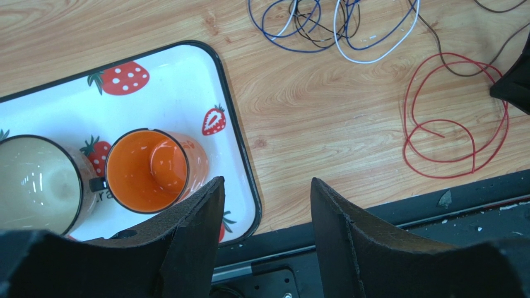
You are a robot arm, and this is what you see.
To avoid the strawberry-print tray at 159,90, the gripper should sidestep right.
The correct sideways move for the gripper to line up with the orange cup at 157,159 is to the left.
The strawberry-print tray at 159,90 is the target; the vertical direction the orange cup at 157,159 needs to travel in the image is up.
